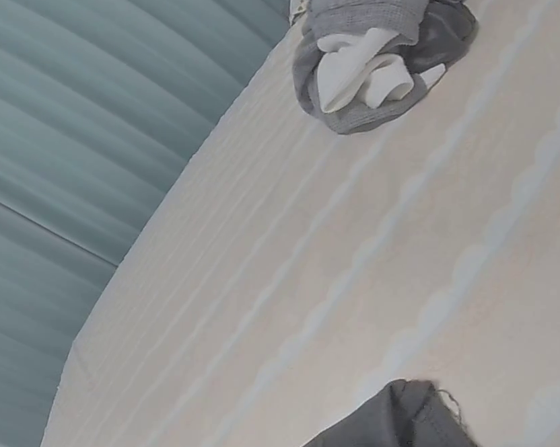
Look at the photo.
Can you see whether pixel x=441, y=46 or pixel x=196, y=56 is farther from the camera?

pixel x=196, y=56

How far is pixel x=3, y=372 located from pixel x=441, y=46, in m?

2.280 m

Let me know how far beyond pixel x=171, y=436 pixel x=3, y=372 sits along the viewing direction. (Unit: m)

1.204 m

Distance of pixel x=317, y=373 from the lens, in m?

0.207 m

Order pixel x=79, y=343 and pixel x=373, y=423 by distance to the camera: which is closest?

pixel x=373, y=423

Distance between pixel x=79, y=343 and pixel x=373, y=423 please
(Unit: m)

1.316 m

